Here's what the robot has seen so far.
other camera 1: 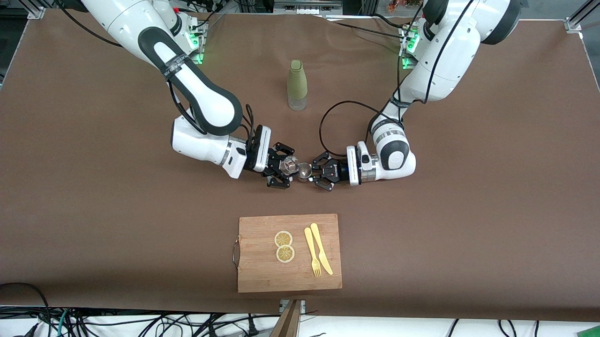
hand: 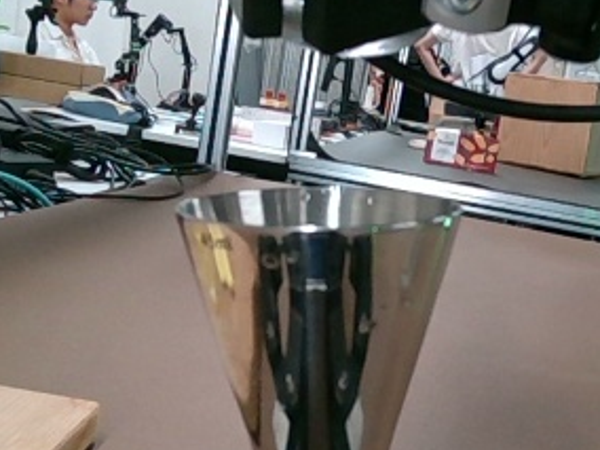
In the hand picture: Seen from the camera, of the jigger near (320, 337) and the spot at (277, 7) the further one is the spot at (277, 7).
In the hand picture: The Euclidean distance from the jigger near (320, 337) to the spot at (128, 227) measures 78.4 centimeters.
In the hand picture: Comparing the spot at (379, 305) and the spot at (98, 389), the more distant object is the spot at (98, 389).
